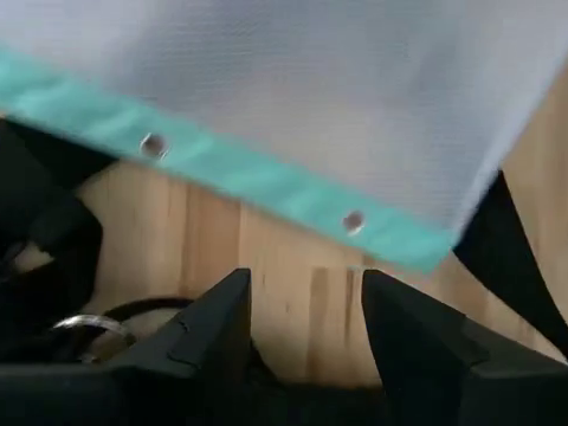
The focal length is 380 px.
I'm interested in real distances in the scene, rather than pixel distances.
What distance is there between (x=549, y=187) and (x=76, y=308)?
319mm

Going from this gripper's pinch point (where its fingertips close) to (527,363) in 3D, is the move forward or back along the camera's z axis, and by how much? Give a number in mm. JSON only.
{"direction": "back", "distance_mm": 51}

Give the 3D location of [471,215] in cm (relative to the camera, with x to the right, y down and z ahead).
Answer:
(12.5, 0.2, 25.7)

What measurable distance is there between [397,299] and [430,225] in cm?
17.0

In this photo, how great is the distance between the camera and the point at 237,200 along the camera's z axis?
0.210 meters

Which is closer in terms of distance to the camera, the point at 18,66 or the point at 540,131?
the point at 18,66

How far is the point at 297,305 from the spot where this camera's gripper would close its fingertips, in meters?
0.117

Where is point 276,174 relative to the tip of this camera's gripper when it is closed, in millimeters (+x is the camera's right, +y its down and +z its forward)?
(-12, -41, 100)

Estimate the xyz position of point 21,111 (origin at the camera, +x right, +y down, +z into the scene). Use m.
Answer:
(-0.122, -0.047, 0.173)

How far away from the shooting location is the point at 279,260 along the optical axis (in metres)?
0.218

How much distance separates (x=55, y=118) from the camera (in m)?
0.177

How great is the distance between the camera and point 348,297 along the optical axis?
232mm

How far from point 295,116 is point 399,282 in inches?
5.60

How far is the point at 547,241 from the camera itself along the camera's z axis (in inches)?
11.16

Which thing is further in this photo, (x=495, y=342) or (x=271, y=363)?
(x=271, y=363)

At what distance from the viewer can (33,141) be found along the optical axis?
0.573 ft

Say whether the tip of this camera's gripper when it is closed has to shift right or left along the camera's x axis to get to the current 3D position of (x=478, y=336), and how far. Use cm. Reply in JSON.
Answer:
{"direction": "right", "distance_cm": 2.7}

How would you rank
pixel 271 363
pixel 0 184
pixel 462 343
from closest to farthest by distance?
pixel 462 343, pixel 0 184, pixel 271 363

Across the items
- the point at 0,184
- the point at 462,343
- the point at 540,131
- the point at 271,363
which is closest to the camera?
the point at 462,343

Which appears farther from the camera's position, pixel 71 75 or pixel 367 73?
pixel 367 73

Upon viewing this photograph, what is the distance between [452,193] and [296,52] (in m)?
0.130

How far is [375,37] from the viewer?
229 millimetres

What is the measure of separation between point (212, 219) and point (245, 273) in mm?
110

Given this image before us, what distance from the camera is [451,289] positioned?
0.840 ft

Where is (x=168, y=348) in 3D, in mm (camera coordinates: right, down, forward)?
(-18, 21, 59)

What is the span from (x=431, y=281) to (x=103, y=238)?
0.198 meters

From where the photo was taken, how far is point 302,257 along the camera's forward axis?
0.222 meters
